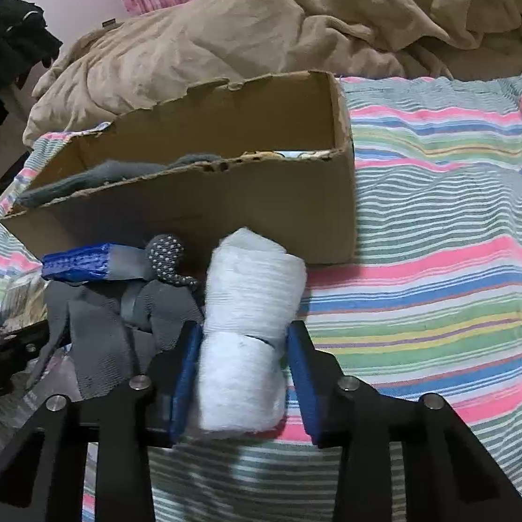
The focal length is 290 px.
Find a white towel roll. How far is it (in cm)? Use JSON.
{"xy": [253, 283], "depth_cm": 11.6}
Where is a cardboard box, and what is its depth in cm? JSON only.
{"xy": [298, 202], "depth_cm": 11.7}
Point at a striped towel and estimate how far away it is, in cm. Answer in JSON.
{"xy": [480, 291], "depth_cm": 10.9}
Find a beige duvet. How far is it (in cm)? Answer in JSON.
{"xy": [420, 35], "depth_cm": 22.5}
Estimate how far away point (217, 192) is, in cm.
12.0
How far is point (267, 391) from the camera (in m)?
0.101
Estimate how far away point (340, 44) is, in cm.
26.7
